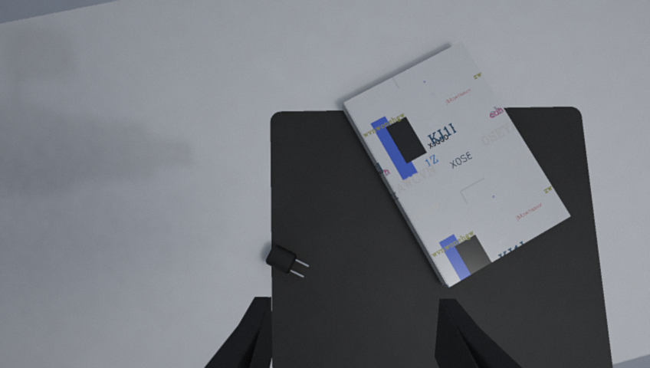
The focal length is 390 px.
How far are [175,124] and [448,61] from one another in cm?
33.1

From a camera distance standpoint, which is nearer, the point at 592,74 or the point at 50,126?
the point at 50,126

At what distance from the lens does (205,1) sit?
48.5 cm

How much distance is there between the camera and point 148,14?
0.481 m

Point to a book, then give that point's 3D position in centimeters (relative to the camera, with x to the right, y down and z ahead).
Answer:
[454, 163], at (14.8, -2.3, 44.6)

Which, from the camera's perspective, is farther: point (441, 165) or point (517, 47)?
point (517, 47)

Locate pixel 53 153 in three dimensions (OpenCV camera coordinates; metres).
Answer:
(-0.314, -0.035, 0.453)

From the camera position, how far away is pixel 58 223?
0.442 m

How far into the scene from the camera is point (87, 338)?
0.426 m

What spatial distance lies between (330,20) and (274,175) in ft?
0.677

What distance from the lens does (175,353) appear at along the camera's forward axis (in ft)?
1.400

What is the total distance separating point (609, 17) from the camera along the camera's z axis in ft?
1.637

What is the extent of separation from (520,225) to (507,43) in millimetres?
229

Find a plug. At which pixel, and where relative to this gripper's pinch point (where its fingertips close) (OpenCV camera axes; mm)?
(282,259), offset (-56, 33, 291)

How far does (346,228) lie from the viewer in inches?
17.76

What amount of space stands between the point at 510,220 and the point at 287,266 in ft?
0.831

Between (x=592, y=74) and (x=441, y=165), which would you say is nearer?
(x=441, y=165)

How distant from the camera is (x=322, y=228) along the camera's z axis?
0.450 metres

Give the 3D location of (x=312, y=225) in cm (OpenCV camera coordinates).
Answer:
(-1.5, 4.8, 45.0)
